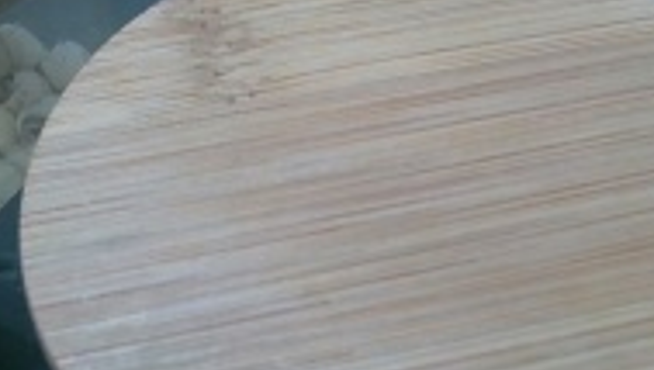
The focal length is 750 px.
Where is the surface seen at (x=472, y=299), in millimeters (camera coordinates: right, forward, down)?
(9, 47, 7)

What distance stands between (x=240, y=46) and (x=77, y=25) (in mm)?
56

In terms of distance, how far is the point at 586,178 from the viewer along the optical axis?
0.05 meters

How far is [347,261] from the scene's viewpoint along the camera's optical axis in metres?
0.05

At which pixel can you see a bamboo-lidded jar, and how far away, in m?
(444, 247), 0.050 m

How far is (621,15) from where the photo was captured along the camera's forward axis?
0.214ft

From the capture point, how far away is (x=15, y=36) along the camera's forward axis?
0.329 feet

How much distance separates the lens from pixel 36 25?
0.10 meters

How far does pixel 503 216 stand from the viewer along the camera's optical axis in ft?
0.17

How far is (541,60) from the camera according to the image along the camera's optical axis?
6.2cm

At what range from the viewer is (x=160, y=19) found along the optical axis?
0.07m

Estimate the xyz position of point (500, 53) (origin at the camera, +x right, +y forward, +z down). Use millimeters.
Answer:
(15, 63, -11)

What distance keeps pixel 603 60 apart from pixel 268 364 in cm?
3.7

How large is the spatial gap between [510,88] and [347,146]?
14mm
